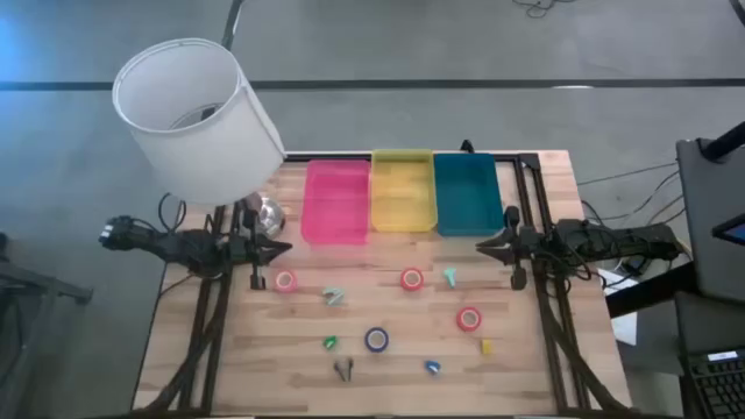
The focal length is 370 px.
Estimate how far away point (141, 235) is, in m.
0.864
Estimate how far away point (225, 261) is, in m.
0.851
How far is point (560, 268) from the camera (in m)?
0.897
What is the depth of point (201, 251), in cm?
77.2
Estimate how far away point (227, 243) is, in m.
0.853
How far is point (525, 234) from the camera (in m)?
0.785
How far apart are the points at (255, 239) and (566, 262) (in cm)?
75.1
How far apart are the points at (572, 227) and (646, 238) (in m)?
0.227
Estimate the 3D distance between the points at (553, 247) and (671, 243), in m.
0.293
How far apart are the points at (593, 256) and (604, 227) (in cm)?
8.7
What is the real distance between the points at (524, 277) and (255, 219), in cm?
61.8
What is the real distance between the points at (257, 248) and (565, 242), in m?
0.677
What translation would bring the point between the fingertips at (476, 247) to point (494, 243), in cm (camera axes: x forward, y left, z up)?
-0.6, -3.9, 0.9
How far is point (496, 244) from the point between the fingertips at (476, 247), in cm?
4.8
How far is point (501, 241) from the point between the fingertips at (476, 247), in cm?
5.6
